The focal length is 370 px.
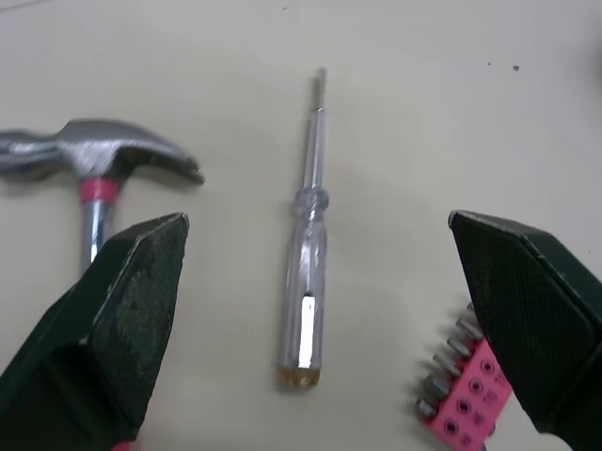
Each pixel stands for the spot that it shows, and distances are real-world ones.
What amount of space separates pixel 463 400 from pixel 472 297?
0.192ft

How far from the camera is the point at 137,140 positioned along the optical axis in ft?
0.48

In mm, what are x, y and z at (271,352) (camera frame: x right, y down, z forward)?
(-11, 46, 134)

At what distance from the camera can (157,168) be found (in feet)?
0.52

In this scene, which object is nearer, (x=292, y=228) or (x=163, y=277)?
(x=163, y=277)

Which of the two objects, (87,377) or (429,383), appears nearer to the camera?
(87,377)

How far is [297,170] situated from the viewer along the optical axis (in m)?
0.16

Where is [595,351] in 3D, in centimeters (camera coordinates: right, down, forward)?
(4.5, 1.9, 5.5)

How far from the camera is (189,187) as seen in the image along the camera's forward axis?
0.513 ft

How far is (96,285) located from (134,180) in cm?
10.6

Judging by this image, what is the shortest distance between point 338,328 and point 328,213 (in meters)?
0.05

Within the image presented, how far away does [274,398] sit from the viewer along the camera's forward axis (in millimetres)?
128

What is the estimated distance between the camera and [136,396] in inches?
2.63

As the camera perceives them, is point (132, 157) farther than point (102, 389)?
Yes

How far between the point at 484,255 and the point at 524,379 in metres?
0.03

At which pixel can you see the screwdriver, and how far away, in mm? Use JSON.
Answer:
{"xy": [307, 272], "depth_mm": 145}

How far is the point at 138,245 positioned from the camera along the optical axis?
6.9cm

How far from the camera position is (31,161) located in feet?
0.48
